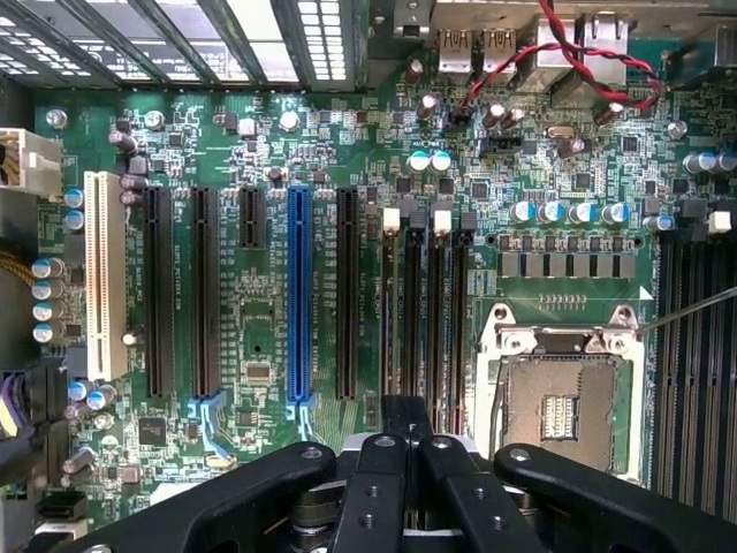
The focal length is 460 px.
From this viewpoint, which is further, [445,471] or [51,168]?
[51,168]

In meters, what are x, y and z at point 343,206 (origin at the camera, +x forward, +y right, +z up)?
(0.189, -0.010, 0.031)

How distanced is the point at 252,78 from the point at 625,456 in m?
0.234

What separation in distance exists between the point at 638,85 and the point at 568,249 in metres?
0.079

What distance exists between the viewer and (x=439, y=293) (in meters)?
0.197

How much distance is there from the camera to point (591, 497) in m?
0.088

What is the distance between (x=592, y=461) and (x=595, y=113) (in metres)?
0.156

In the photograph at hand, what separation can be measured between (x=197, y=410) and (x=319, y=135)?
5.06 inches

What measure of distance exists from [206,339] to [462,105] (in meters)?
0.140

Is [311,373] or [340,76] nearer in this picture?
[340,76]

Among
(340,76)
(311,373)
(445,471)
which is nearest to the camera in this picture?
(445,471)

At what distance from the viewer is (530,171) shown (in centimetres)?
20.0

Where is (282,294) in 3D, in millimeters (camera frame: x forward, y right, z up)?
(201, -38, -6)

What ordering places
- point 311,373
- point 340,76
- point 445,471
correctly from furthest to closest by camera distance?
1. point 311,373
2. point 340,76
3. point 445,471

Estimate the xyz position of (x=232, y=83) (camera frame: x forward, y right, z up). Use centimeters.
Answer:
(19.0, -5.7, 8.4)

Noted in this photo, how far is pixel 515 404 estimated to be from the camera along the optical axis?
7.96 inches

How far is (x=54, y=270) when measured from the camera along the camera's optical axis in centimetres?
19.2

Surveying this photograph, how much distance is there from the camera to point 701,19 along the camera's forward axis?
17.1cm

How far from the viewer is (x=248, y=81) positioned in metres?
0.187

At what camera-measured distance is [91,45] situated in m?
0.159

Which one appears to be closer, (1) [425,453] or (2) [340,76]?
(1) [425,453]

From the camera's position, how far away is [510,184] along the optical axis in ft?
0.655

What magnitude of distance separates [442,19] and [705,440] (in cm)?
21.4
